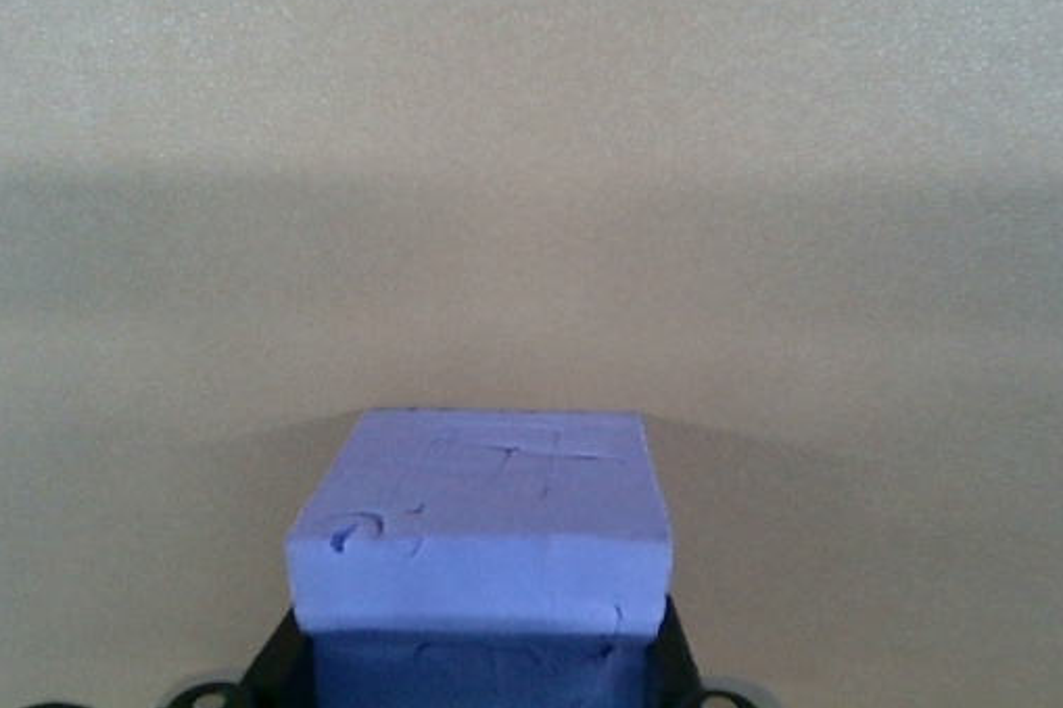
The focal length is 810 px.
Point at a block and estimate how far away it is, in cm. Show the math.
Position in the image: (477, 554)
Edge pixels: (298, 620), (657, 624)
Size in the image = sqrt((657 - 298)**2 + (624 - 620)**2) = 359 px
True size ~ 5.7 cm
Distance from the camera = focal length * true size / size in the image = 810 * 5.7 / 359 = 12.9 cm
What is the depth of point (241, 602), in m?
0.197
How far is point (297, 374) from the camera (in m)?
0.181
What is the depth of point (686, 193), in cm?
16.8
